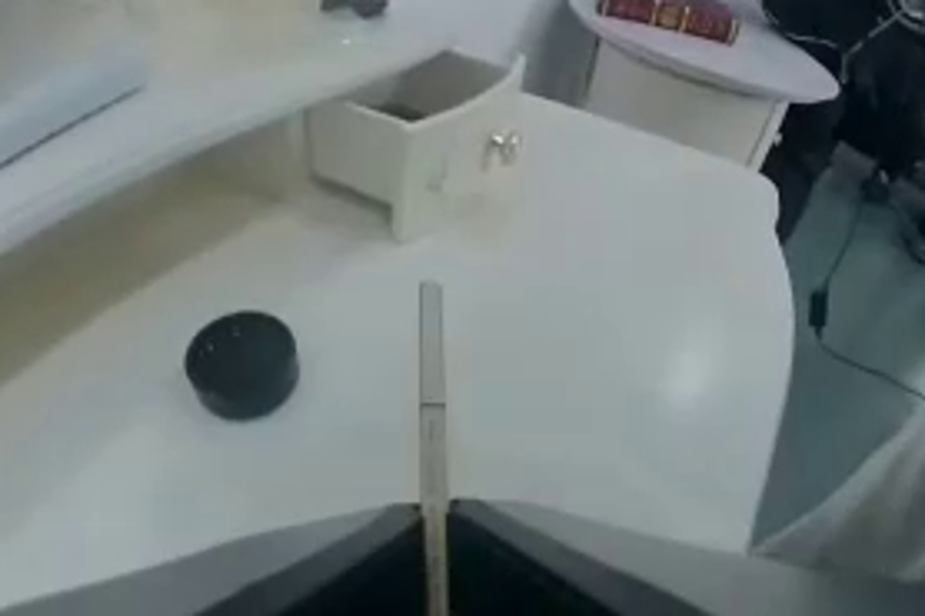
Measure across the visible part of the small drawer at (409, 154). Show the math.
Actual span ≈ 13.8 cm
Opposite edges: (340, 187), (521, 102)
Span in the image = √((521 − 340)² + (187 − 102)²) = 200 px
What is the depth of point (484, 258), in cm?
30.6
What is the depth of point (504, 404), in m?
0.227
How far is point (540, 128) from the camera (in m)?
0.452
